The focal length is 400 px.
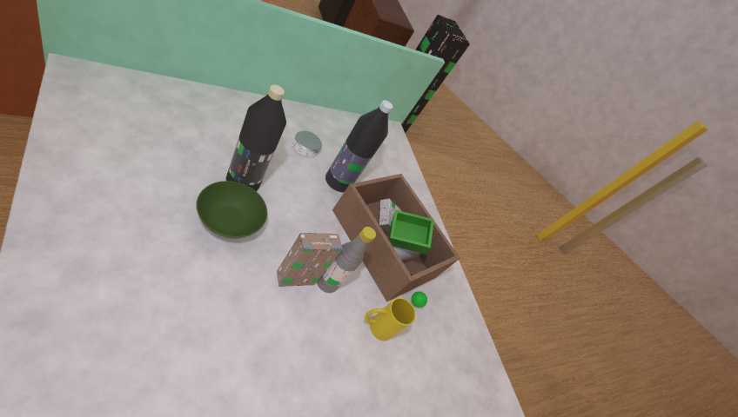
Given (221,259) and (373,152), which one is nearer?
(221,259)

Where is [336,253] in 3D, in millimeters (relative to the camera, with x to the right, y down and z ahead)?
(-70, 96, 852)

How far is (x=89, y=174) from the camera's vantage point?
2.858ft

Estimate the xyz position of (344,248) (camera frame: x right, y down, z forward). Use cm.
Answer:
(-5.4, 8.7, 87.4)

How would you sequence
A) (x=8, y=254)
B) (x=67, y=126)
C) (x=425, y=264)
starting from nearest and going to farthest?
(x=8, y=254)
(x=67, y=126)
(x=425, y=264)

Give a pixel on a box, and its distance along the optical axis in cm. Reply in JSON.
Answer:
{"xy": [308, 259], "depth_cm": 84.3}

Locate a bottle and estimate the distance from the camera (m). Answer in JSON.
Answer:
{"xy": [258, 139], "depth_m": 0.884}

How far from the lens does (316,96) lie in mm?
1352

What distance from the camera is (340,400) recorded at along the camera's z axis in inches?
32.81

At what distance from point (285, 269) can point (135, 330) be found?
302 mm

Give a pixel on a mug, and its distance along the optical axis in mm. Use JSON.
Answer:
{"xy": [387, 322], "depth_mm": 908}

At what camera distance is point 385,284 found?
1.025m

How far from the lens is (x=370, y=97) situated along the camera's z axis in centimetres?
141.9

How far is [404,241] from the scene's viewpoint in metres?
1.013

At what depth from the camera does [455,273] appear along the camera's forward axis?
121.3cm

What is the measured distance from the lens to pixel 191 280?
0.839m

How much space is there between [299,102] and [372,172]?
34.6cm

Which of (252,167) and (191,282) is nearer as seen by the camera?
(191,282)

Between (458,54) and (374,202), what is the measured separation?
1472 millimetres

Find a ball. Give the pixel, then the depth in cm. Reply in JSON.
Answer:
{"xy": [419, 299], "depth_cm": 104.0}

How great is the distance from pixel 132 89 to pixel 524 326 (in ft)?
6.974
